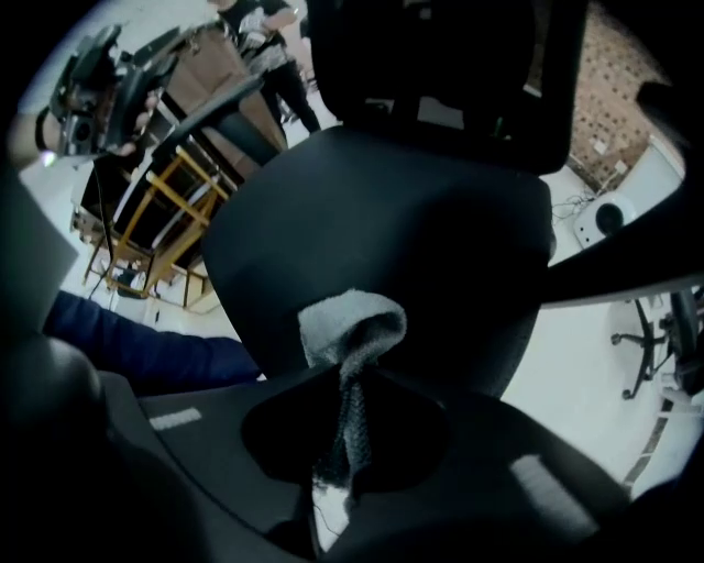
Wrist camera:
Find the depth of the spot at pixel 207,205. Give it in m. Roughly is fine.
0.52 m or so.
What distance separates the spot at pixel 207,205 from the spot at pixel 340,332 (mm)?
I'd say 808 mm.
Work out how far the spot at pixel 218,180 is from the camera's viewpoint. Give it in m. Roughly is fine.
Around 0.58 m.
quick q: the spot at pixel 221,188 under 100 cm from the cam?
Yes.
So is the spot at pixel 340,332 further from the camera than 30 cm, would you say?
No.
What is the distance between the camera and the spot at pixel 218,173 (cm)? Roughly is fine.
The camera is 55 cm from the spot at pixel 218,173.
